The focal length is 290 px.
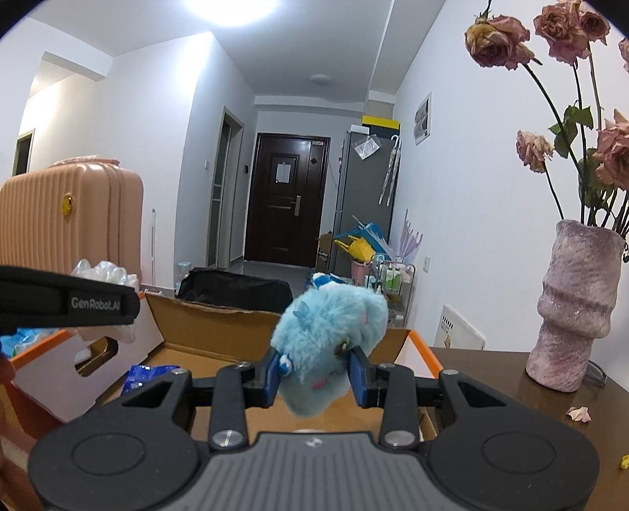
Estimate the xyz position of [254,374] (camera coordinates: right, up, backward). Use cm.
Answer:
(-2.2, -3.2, -9.9)

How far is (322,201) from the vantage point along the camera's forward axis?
4406 mm

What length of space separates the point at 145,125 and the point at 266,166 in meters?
2.342

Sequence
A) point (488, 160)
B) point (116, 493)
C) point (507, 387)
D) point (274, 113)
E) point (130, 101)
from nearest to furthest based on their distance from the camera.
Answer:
point (116, 493), point (507, 387), point (488, 160), point (130, 101), point (274, 113)

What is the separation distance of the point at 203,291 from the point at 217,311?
91.9 centimetres

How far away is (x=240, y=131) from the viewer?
3.521 m

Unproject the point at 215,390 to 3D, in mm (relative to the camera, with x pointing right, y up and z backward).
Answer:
(-29, -31, -77)

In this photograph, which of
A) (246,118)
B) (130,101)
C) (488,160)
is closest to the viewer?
(488,160)

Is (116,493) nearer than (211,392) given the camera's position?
Yes

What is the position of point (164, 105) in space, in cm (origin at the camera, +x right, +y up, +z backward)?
(-143.2, 169.0, -212.9)

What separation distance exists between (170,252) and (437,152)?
91.67 inches

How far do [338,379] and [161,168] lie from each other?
280.1 centimetres

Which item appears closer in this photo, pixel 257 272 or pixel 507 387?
pixel 507 387

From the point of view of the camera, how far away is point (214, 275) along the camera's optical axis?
117.9cm

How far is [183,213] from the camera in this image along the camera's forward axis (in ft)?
8.345

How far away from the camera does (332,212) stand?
174.58 inches

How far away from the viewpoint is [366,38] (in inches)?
78.86

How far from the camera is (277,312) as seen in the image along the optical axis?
1102 millimetres

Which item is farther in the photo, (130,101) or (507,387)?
(130,101)

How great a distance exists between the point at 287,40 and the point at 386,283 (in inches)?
103.36

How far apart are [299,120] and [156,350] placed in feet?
15.046

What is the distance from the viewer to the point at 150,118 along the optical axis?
215.9 centimetres

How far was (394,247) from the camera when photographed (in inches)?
98.18
